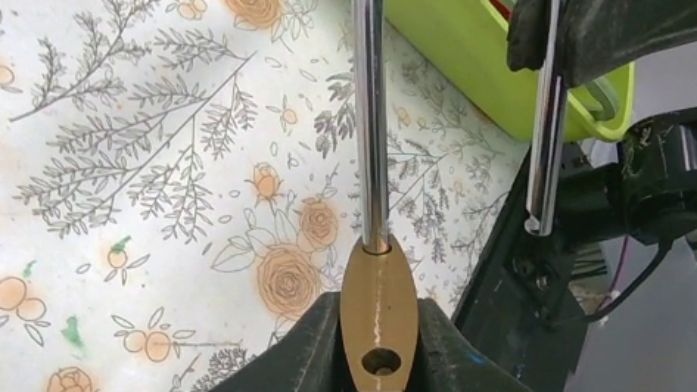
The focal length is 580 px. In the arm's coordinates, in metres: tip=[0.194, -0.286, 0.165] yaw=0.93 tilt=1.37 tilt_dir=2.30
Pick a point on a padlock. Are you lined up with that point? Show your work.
Padlock: at (377, 291)
Where the gripper would land if lowered vertically: (150, 377)
Error right in the picture ≈ -0.015 m, ignoring height (the point only appears right of the landing spot because of the viewpoint)
Error up in the picture ≈ -0.003 m
Picture right, in the arm's axes = (cos(yaw), sin(yaw)) = (cos(0.93), sin(0.93)) = (0.598, 0.802)
Picture up, in the arm's axes = (-sin(yaw), cos(yaw)) = (-0.802, 0.598)
Move = error right × picture right + error up × picture up = -0.015 × (0.598, 0.802) + (-0.003) × (-0.802, 0.598) = (-0.007, -0.014) m
New position = tip + move = (0.194, -0.286) + (-0.007, -0.014) = (0.187, -0.300) m
Length of the move = √((-0.007)² + (-0.014)²) = 0.016 m
Lined up (within 0.02 m)? 0.016 < 0.02, so yes
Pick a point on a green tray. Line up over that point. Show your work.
Green tray: at (433, 5)
Where the gripper would land if lowered vertically: (150, 377)
Error right in the picture ≈ 0.121 m
Error up in the picture ≈ 0.250 m
Picture right, in the arm's axes = (cos(yaw), sin(yaw)) = (cos(0.93), sin(0.93)) = (0.598, 0.802)
Picture up, in the arm's axes = (-sin(yaw), cos(yaw)) = (-0.802, 0.598)
Move = error right × picture right + error up × picture up = 0.121 × (0.598, 0.802) + 0.250 × (-0.802, 0.598) = (-0.128, 0.247) m
New position = tip + move = (0.194, -0.286) + (-0.128, 0.247) = (0.066, -0.039) m
Length of the move = √((-0.128)² + 0.247²) = 0.278 m
Lined up before moving (within 0.02 m)? 0.278 ≥ 0.02, so no
